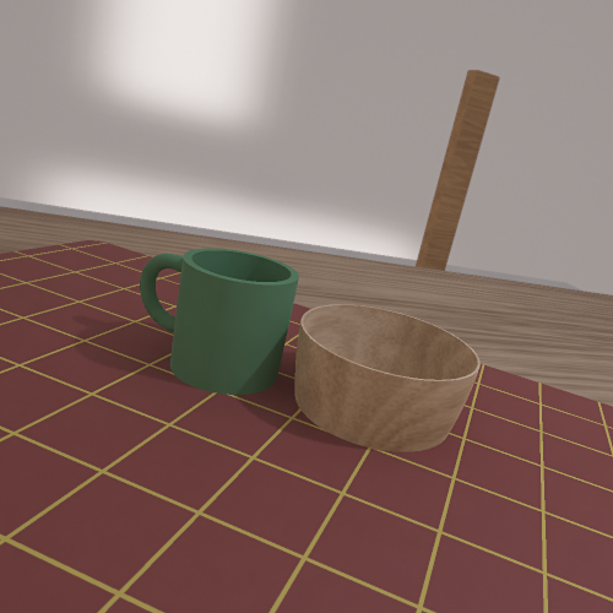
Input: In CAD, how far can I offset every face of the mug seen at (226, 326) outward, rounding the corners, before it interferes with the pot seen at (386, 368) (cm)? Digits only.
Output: 0.8
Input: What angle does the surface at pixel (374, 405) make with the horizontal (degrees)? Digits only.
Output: 84
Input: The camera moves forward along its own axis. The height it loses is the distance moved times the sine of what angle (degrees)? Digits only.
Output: 18
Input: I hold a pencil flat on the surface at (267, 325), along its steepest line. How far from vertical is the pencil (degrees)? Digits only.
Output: 1
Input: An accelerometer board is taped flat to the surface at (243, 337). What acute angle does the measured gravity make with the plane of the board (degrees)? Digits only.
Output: 1
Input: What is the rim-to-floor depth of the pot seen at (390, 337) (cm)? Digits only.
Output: 4.5
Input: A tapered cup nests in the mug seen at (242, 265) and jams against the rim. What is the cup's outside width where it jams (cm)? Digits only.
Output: 6.1
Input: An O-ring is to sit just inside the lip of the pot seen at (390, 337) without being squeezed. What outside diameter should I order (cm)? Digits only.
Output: 11.2
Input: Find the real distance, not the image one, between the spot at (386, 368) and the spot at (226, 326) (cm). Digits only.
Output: 13.8
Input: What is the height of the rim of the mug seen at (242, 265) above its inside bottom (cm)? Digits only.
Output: 7.0
